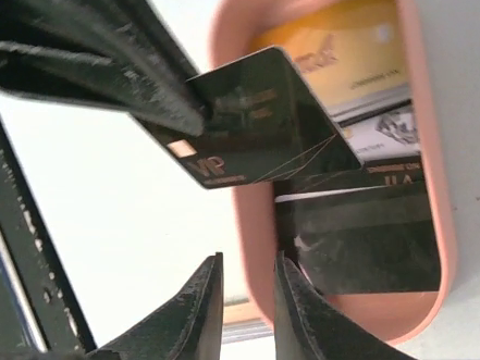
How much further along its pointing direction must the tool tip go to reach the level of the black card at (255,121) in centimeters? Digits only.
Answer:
4.5
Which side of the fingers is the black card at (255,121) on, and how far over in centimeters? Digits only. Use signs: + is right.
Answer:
+0.3
